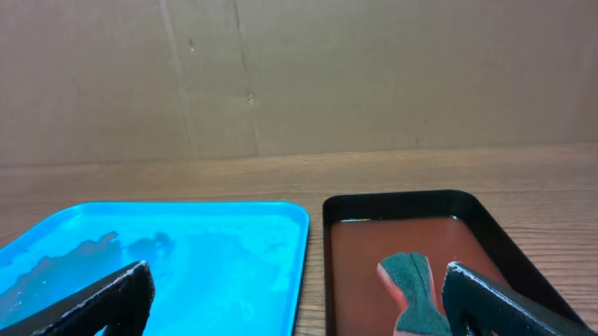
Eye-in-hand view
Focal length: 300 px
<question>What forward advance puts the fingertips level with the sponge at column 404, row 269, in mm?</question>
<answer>154 mm</answer>
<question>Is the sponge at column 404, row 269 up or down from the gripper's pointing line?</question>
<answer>down</answer>
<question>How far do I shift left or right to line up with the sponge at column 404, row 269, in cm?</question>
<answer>right by 10.3 cm</answer>
